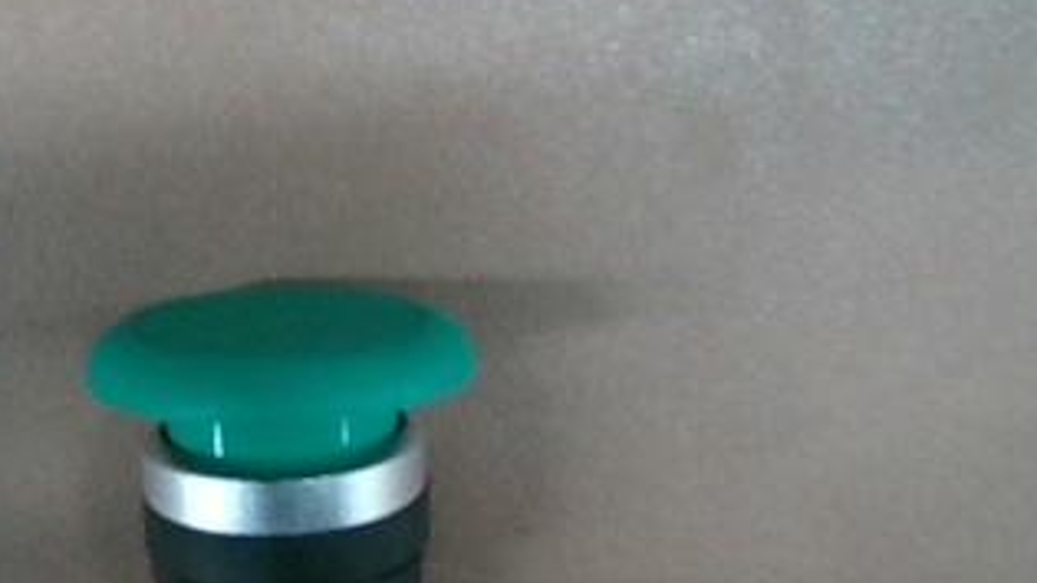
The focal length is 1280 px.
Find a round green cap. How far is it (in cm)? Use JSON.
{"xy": [274, 377], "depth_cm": 12.4}
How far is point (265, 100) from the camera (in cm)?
14.4
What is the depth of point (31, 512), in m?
0.153
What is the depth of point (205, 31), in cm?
14.3
